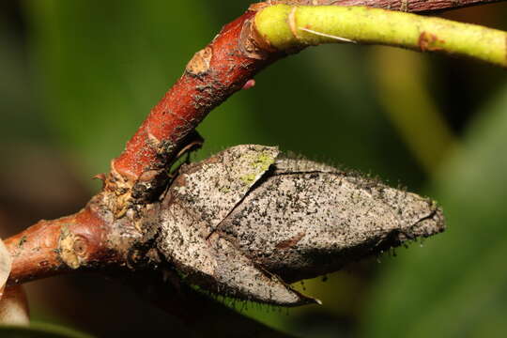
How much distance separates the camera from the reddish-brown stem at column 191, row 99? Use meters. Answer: The depth is 0.075 m.
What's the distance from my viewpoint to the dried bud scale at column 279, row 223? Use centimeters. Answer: About 7.7 cm from the camera.
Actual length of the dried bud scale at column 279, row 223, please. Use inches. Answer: It's 0.9 in long.
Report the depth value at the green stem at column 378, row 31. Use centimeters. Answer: Estimated at 6.4 cm.
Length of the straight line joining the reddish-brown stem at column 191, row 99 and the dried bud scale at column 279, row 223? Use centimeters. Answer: About 1.3 cm.
